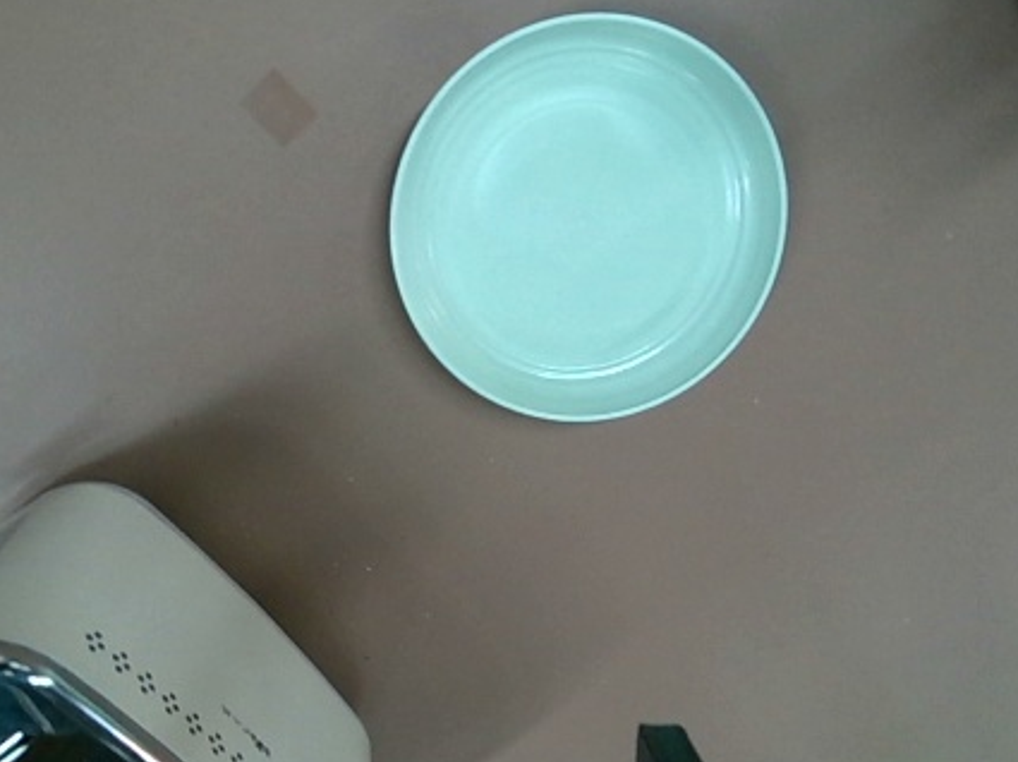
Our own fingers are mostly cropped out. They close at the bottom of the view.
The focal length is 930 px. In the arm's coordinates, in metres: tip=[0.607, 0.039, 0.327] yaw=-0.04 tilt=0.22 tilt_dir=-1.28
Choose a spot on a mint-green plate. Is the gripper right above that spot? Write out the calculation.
Mint-green plate: at (592, 185)
Going straight down, the gripper lands at: (359, 330)
Offset right in the image ≈ 0.121 m
Offset up in the image ≈ 0.071 m
Image right, in the arm's axes = (cos(yaw), sin(yaw)) = (cos(-0.04), sin(-0.04)) = (0.999, -0.040)
Image up, in the arm's axes = (-sin(yaw), cos(yaw)) = (0.040, 0.999)
Move = offset right * image right + offset up * image up = 0.121 * (0.999, -0.040) + 0.071 * (0.040, 0.999) = (0.124, 0.066) m
Goal = tip + move = (0.607, 0.039) + (0.124, 0.066) = (0.731, 0.105) m
Length of the move = sqrt(0.124^2 + 0.066^2) = 0.140 m
Lined up (within 0.02 m)? 0.140 >= 0.02, so no
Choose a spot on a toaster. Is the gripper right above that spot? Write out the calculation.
Toaster: at (87, 626)
Going straight down, the gripper lands at: (359, 330)
Offset right in the image ≈ -0.111 m
Offset up in the image ≈ -0.082 m
Image right, in the arm's axes = (cos(yaw), sin(yaw)) = (cos(-0.04), sin(-0.04)) = (0.999, -0.040)
Image up, in the arm's axes = (-sin(yaw), cos(yaw)) = (0.040, 0.999)
Move = offset right * image right + offset up * image up = -0.111 * (0.999, -0.040) + (-0.082) * (0.040, 0.999) = (-0.114, -0.077) m
Goal = tip + move = (0.607, 0.039) + (-0.114, -0.077) = (0.493, -0.038) m
Length of the move = sqrt((-0.114)^2 + (-0.077)^2) = 0.138 m
Lined up (within 0.02 m)? 0.138 >= 0.02, so no
